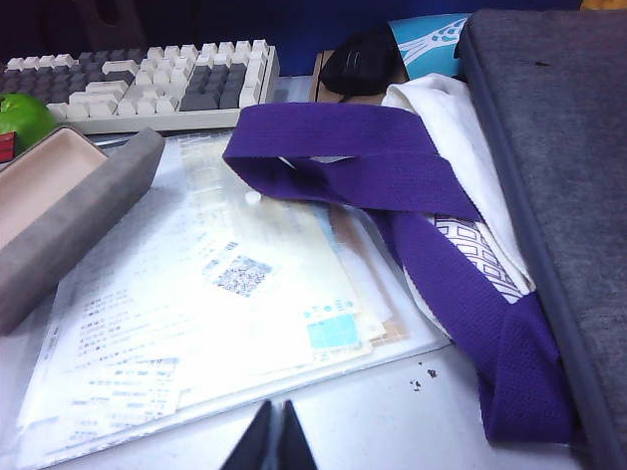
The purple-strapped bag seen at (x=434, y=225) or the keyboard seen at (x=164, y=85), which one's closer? The purple-strapped bag
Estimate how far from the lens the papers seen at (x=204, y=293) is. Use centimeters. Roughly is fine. 27 centimetres
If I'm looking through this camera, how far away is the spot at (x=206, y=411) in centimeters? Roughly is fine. 22 centimetres
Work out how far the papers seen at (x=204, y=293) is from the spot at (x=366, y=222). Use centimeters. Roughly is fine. 12 centimetres
